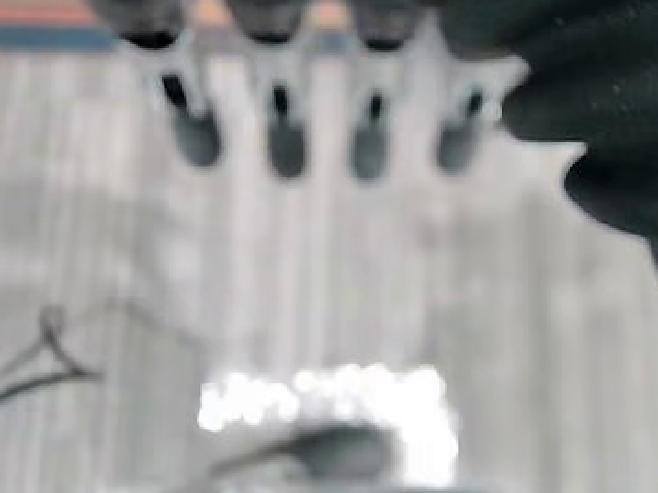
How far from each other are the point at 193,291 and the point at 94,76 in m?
0.282

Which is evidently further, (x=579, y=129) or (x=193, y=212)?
(x=193, y=212)

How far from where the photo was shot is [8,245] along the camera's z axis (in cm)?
59.8

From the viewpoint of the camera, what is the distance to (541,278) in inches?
24.59

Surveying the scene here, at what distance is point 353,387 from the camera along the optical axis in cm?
57.7

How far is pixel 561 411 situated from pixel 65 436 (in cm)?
52.7

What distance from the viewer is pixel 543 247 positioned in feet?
2.077

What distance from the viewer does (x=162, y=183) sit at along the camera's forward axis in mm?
626

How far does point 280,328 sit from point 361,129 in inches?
18.07

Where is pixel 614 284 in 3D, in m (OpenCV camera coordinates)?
(0.319, 0.044, 0.633)

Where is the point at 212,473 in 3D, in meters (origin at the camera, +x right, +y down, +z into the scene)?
(-0.120, 0.234, 0.549)

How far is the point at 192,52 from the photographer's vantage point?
0.399 feet

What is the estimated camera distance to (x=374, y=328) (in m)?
0.597

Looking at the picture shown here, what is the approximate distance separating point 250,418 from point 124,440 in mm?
134

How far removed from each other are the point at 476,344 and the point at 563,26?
568 millimetres

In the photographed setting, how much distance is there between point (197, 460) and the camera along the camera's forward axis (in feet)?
1.804

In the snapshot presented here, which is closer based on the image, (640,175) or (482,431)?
(640,175)

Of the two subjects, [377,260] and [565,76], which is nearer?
[565,76]

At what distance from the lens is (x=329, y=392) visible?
575 mm

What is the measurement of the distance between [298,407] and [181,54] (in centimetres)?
49.7

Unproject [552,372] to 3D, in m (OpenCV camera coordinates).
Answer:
(0.241, 0.138, 0.603)
